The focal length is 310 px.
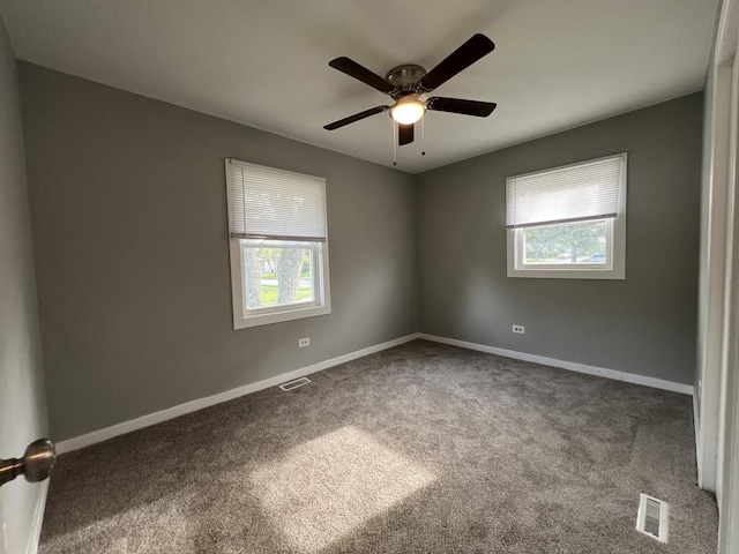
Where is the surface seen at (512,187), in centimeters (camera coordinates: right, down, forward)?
(168, -105, 366)

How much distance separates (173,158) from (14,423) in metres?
2.01

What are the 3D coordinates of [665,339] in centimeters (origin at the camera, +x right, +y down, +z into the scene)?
(266, 56, 279)

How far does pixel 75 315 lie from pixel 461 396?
304 centimetres

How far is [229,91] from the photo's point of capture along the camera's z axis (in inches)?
93.9

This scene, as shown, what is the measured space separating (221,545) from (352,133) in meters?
3.27

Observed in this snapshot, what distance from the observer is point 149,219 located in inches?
95.5

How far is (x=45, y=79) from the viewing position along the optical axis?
79.7 inches

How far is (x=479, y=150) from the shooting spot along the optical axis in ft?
12.5

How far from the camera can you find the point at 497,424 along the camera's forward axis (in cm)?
234

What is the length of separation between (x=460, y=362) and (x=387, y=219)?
208 centimetres

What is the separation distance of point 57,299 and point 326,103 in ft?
7.87

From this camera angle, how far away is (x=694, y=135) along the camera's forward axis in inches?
102

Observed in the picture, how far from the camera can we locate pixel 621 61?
2139mm

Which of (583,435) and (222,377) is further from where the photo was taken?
(222,377)

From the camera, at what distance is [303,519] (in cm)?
154

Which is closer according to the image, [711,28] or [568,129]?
[711,28]

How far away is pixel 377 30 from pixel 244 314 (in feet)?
8.06

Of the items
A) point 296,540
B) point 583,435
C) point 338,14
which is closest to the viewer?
point 296,540

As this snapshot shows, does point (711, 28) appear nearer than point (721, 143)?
No

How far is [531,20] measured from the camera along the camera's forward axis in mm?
1755

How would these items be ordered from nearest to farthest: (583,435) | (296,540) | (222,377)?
1. (296,540)
2. (583,435)
3. (222,377)

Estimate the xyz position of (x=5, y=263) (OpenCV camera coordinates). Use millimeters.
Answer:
(-1549, -56, 1322)
